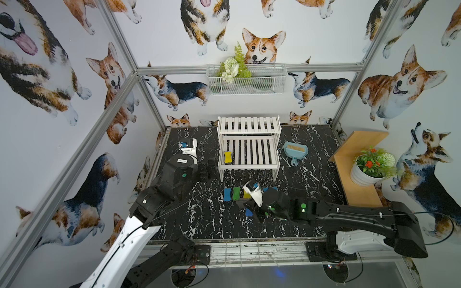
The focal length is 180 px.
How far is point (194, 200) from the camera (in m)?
0.91
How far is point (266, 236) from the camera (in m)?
0.80
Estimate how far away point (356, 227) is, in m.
0.48
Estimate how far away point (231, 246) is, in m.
0.78
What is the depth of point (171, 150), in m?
1.11
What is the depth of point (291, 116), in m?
1.23
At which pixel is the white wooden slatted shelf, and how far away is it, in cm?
(245, 143), 98.2 cm
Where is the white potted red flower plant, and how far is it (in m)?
(369, 168), 0.777 m
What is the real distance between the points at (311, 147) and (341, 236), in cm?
58.1
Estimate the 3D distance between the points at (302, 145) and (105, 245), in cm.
109.8
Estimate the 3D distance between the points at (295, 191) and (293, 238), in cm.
22.2
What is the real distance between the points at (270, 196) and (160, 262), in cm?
39.7
